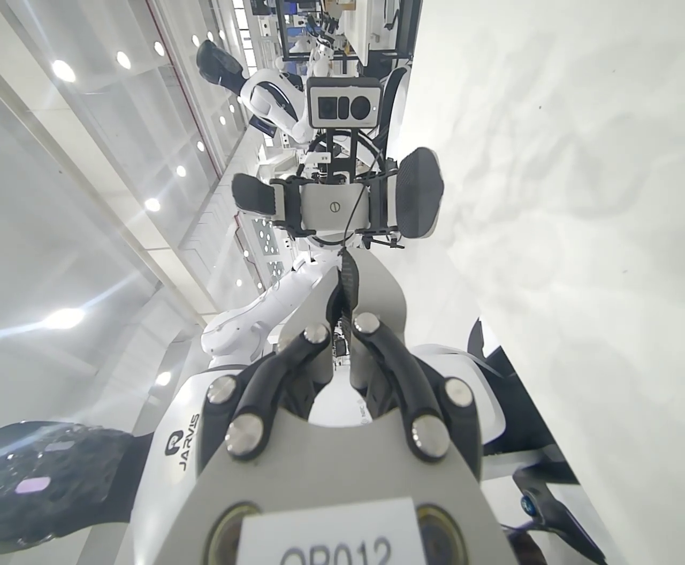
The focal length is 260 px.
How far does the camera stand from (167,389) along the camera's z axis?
13.517ft

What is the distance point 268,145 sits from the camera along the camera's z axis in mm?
5473

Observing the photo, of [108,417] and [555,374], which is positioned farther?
[108,417]

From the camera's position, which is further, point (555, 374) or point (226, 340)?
point (226, 340)

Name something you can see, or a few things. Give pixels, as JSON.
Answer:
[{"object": "thin black plastic zip tie", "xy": [350, 222]}]

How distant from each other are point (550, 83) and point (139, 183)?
495.0 centimetres

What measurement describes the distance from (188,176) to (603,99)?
18.440ft

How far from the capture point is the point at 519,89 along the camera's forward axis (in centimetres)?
21.6

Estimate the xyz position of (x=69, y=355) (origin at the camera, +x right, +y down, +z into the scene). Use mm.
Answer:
(-3470, 1085, 2949)

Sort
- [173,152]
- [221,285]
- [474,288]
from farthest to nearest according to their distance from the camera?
[221,285], [173,152], [474,288]

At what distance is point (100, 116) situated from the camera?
3.120m

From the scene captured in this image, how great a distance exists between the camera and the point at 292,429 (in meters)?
0.058

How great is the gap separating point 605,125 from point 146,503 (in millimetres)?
673

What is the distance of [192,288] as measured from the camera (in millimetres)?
4384

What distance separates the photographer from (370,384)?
0.086m

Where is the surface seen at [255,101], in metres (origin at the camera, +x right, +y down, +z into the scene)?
(-0.494, -0.913, 1.307)

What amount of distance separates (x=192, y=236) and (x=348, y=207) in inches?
203.37

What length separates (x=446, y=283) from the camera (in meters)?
1.829
